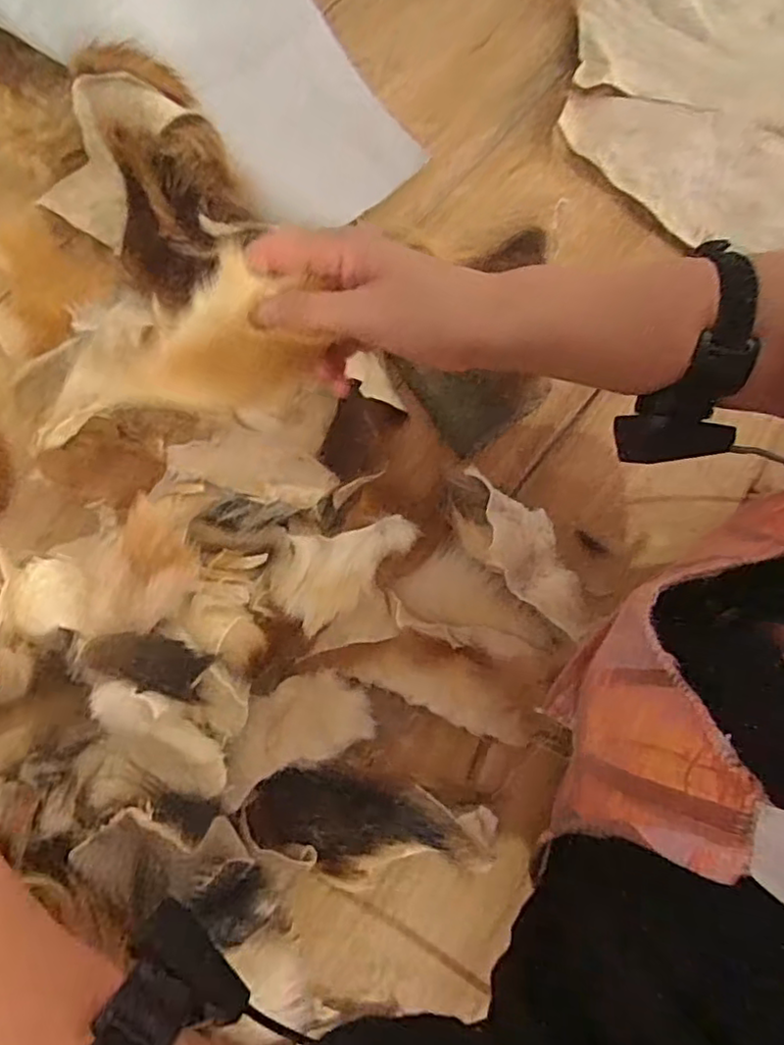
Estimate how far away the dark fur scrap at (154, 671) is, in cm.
40.6
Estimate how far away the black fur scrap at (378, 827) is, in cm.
44.8
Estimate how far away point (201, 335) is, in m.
0.33
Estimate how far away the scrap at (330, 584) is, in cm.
46.6
